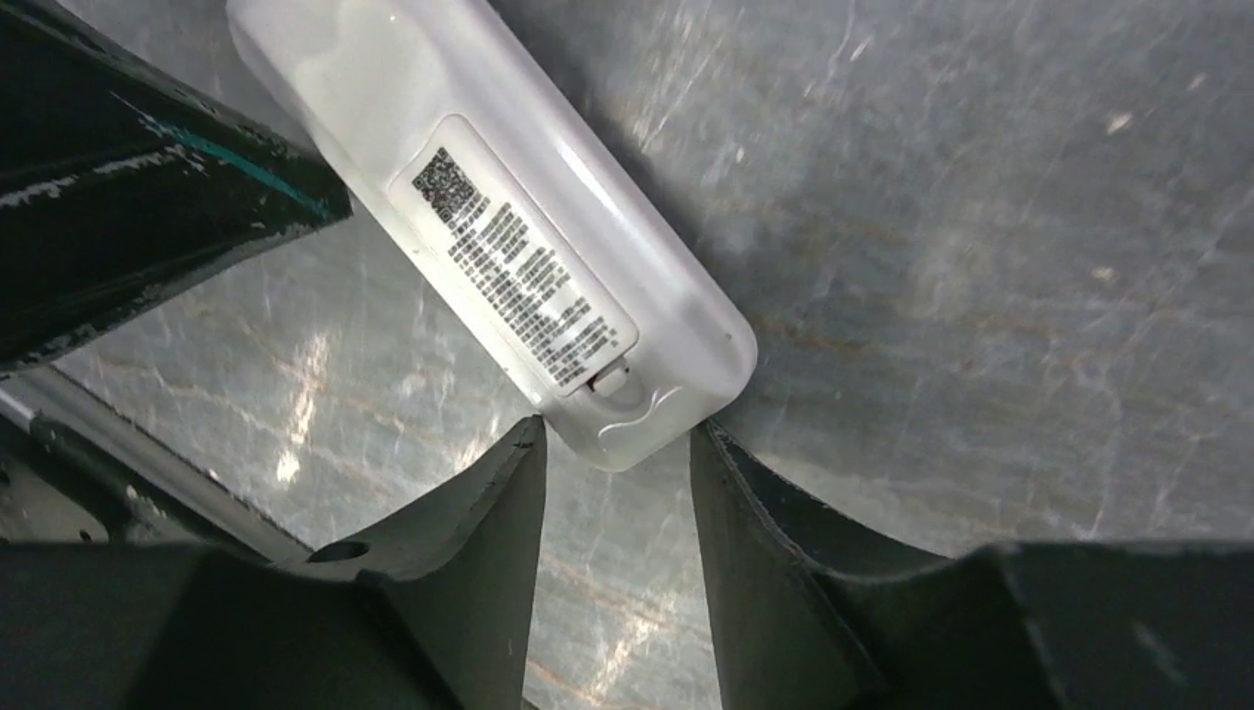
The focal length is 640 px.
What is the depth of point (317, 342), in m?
0.18
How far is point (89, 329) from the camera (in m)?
0.10
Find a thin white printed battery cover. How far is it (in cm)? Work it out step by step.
Position in the image: (555, 314)
Opposite edges: (420, 152), (599, 370)
Size in the image = √((599 − 420)² + (370 − 152)²) = 282 px
True size ≈ 5.5 cm
Depth = focal length × true size ÷ size in the image = 640 × 5.5 ÷ 282 = 12.5 cm
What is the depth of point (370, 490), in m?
0.20
